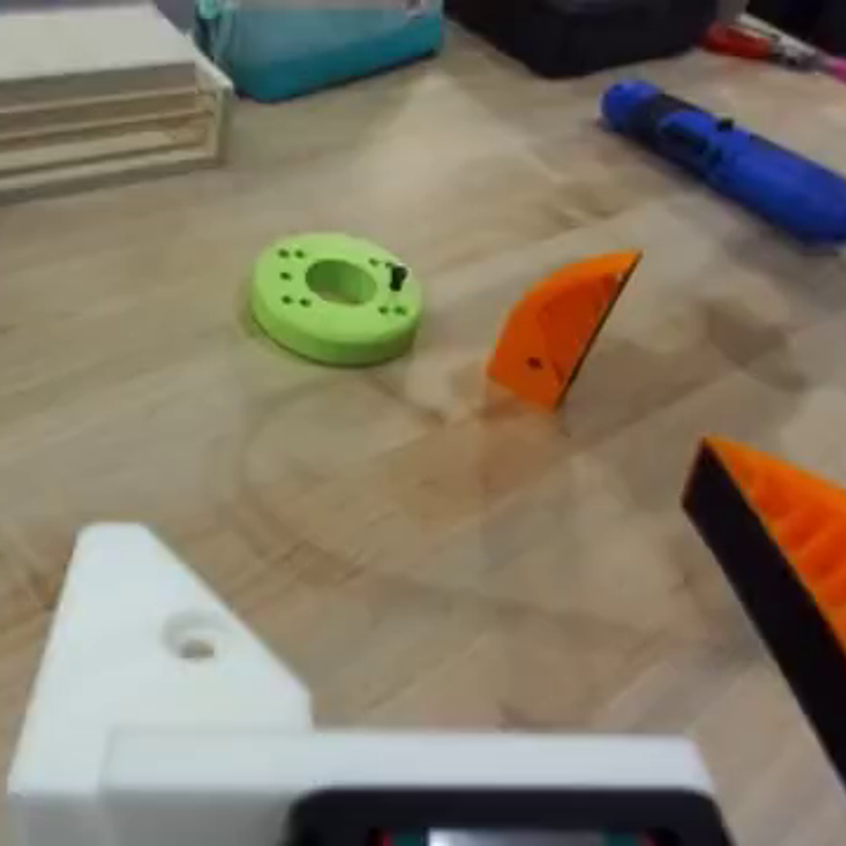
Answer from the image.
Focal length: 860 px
Input: how long the small orange wedge is?
Output: It comes to about 7.7 centimetres.
Input: For my lab report, what is the width of the small orange wedge?
Output: I'd say 3.7 centimetres.
Input: Depth comparison between the small orange wedge and the bare white holder: which is farther?
Output: My answer is the small orange wedge.
